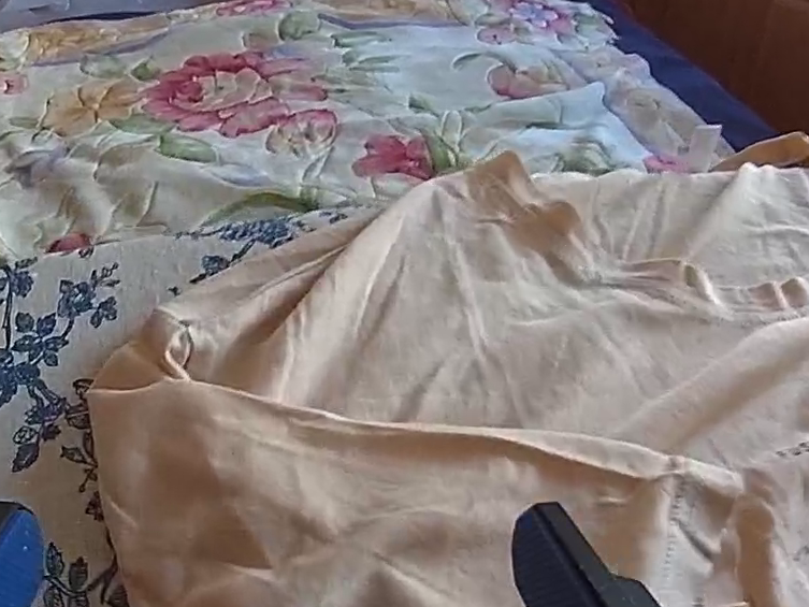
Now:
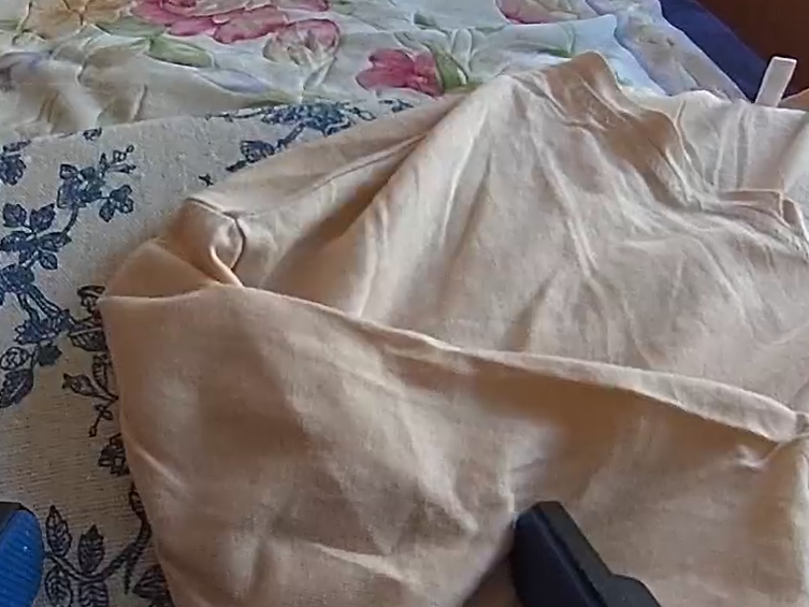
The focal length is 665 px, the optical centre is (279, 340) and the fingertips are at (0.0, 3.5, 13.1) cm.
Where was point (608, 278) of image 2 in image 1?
[496, 355]
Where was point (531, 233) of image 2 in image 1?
[431, 322]
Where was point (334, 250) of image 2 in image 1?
[264, 347]
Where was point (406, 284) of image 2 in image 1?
[323, 369]
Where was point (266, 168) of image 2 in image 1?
[219, 280]
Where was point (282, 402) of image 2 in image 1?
[205, 463]
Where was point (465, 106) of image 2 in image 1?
[385, 216]
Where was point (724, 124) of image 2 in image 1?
[642, 198]
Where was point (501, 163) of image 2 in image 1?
[413, 263]
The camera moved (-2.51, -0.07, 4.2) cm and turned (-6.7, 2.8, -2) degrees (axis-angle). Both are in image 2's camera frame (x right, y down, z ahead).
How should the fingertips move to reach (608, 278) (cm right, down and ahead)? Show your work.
Same point in image 1: (496, 355)
Lens distortion: too large to triangulate
Depth ≈ 14.5 cm
Right of the camera ≈ 7.9 cm
Down from the camera ≈ -1.5 cm
Offset = (right, down, depth) − fingertips = (7.9, -1.5, 14.5) − (0.0, 3.5, 13.1) = (7.9, -5.0, 1.4) cm
Between the fingers? no
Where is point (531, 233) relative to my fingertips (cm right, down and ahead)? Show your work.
Same point in image 1: (431, 322)
Lens distortion: too large to triangulate
Depth ≈ 15.3 cm
Right of the camera ≈ 6.2 cm
Down from the camera ≈ -2.6 cm
Offset = (right, down, depth) − fingertips = (6.2, -2.6, 15.3) − (0.0, 3.5, 13.1) = (6.2, -6.1, 2.2) cm
Between the fingers? no
